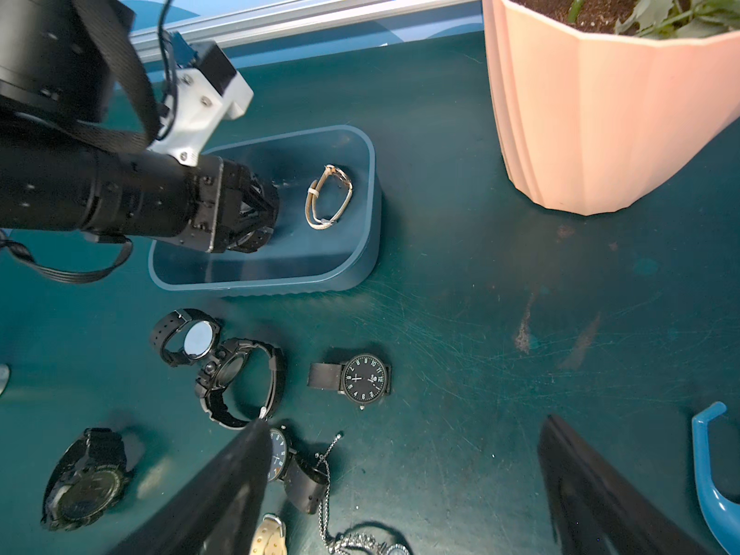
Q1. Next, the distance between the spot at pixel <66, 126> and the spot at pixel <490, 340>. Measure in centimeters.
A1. 31.6 centimeters

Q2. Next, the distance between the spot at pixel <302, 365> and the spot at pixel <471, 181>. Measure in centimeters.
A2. 25.7 centimeters

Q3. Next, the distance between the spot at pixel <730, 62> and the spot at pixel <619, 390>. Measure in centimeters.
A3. 20.9 centimeters

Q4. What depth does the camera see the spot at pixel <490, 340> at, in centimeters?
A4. 27.6 centimeters

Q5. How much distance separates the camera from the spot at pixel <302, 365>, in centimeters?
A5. 32.5 centimeters

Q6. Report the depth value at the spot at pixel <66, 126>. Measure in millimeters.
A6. 178 millimeters

